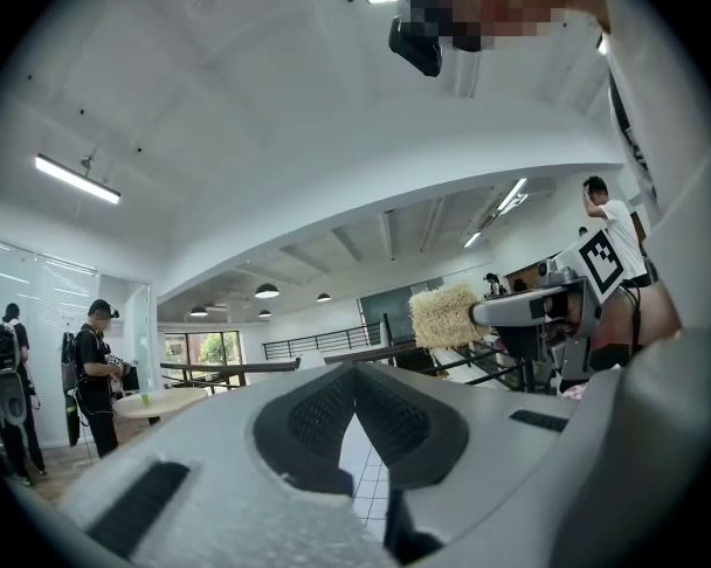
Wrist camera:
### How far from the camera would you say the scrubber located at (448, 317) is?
18 cm

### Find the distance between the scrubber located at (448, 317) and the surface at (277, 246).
187 cm

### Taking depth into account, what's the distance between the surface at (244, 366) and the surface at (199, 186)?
303 cm

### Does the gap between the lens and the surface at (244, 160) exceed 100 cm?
yes

